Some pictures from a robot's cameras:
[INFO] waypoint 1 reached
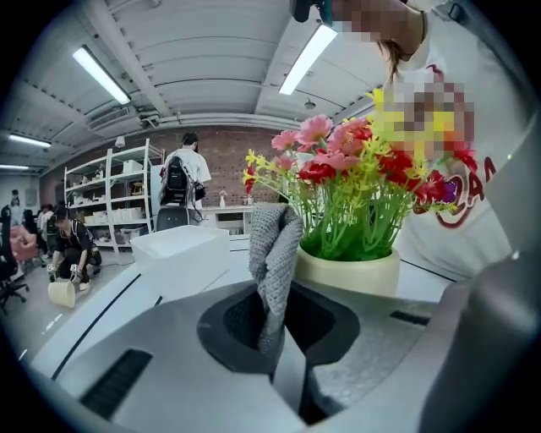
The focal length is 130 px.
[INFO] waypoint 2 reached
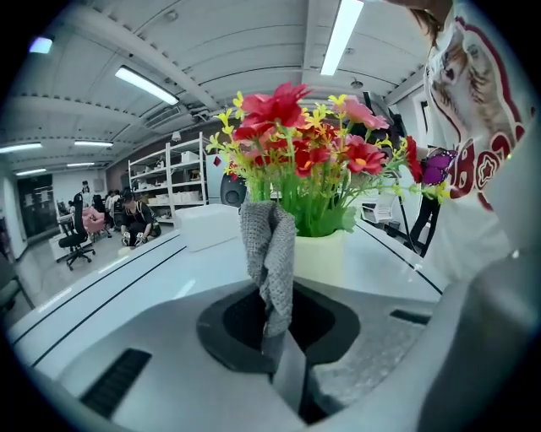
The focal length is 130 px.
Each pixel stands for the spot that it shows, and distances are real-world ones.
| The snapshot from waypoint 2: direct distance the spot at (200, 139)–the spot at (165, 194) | 1.7m |
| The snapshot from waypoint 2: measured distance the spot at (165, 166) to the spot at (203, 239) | 3.8m |
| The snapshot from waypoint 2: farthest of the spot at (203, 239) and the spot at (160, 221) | the spot at (160, 221) |
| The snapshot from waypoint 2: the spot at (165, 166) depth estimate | 2.6m |
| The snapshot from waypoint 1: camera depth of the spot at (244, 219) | 2.4m |
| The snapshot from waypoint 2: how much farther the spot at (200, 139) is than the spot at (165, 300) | 2.1m |
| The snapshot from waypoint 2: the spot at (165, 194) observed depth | 2.7m |
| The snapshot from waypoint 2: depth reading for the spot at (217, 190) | 2.4m |
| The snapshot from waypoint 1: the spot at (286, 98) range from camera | 2.1m |
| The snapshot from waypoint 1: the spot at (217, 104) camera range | 2.1m |
